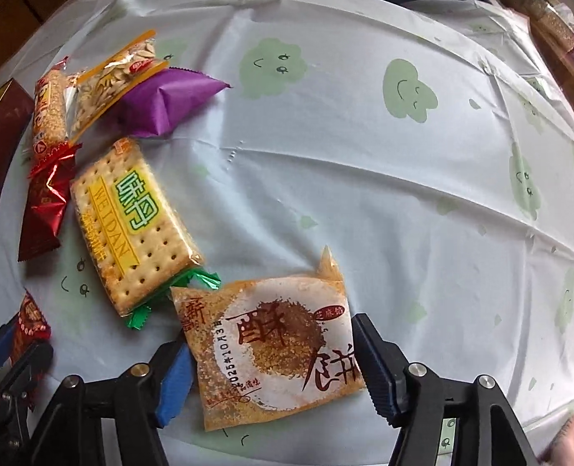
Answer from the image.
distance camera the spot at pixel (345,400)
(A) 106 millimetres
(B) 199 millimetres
A

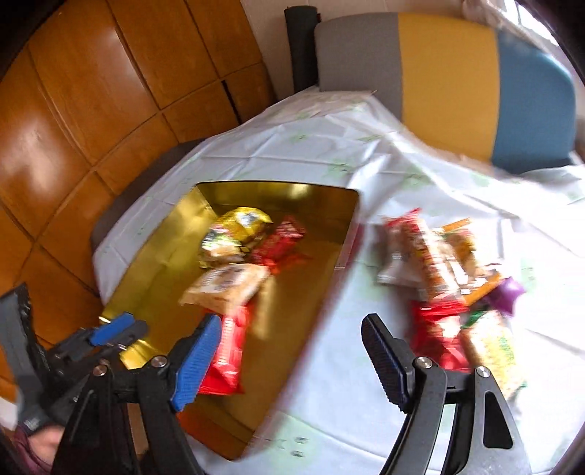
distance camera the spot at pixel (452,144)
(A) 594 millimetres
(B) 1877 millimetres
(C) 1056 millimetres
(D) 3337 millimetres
A

